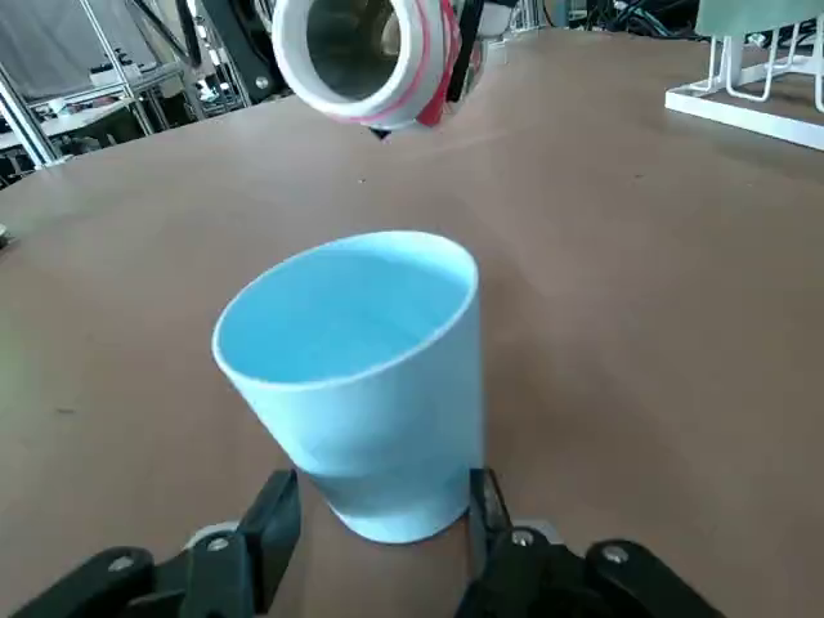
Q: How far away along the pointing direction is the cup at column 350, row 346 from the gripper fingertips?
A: 2.9 centimeters.
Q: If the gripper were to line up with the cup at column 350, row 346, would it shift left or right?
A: Left.
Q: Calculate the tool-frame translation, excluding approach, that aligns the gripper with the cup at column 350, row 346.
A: 1.4 centimeters to the left and 3.9 centimeters up.
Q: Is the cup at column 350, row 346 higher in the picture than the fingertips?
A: Yes.
